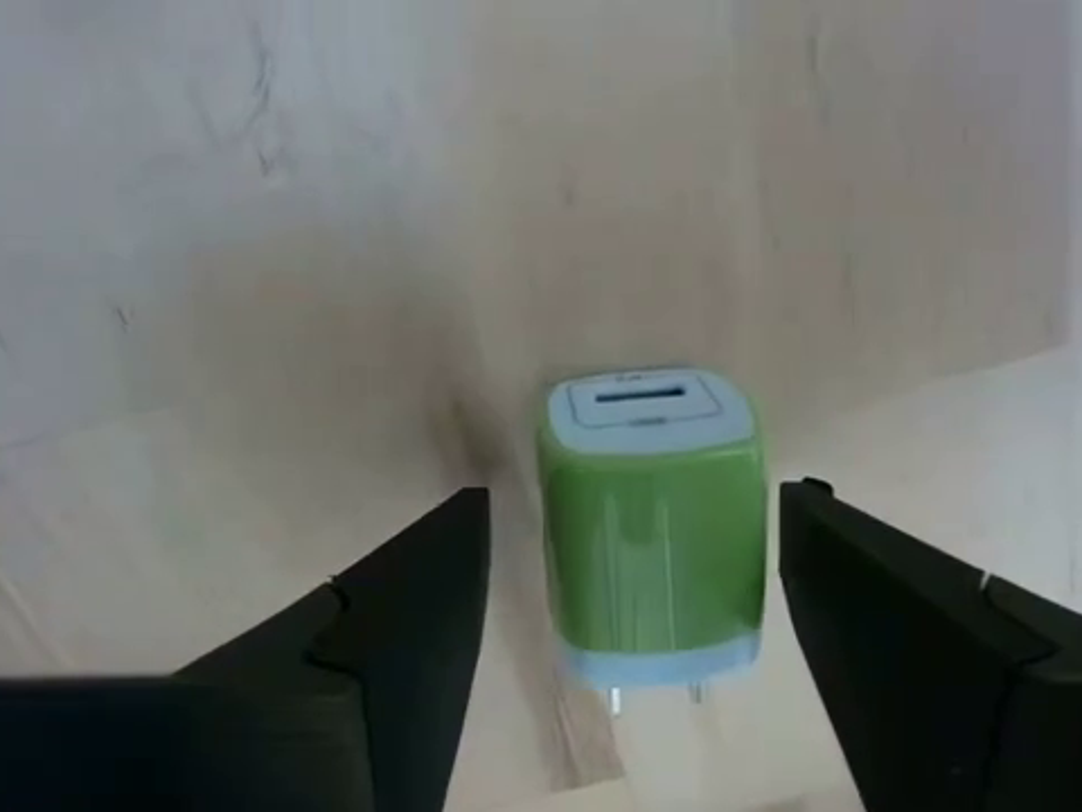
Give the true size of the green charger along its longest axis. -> 4.4 cm.
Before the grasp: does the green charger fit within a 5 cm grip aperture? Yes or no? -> Yes.
